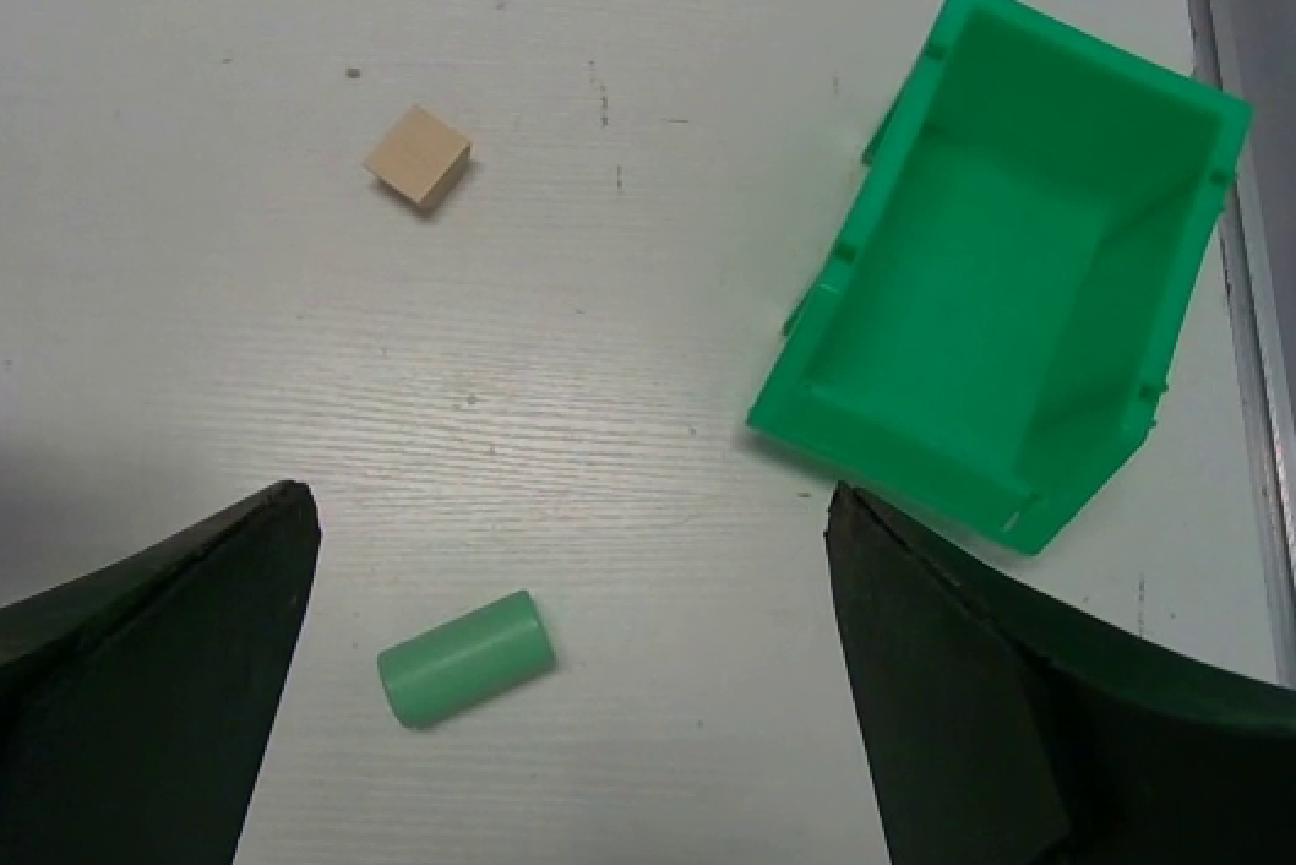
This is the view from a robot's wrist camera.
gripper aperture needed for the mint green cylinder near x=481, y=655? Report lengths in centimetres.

3.0 centimetres

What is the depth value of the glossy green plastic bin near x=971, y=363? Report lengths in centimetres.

40.4 centimetres

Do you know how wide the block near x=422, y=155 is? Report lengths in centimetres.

3.4 centimetres

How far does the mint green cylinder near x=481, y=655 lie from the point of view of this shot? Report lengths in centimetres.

34.4 centimetres

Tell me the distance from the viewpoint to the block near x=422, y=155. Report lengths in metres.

0.396 metres

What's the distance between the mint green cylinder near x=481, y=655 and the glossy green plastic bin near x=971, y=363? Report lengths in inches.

9.2 inches

